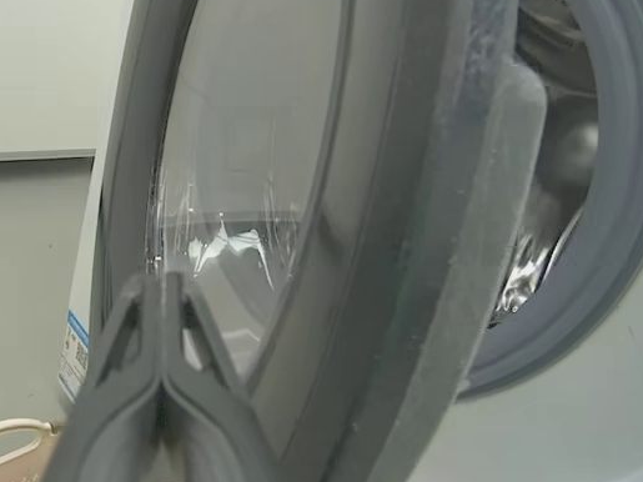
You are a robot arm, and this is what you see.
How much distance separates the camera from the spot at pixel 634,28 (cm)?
30.7 cm
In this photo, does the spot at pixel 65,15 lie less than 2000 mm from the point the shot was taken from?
yes
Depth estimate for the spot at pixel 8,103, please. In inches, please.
41.5 in
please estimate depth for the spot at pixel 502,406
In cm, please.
35.7 cm
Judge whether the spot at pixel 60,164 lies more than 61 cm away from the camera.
yes
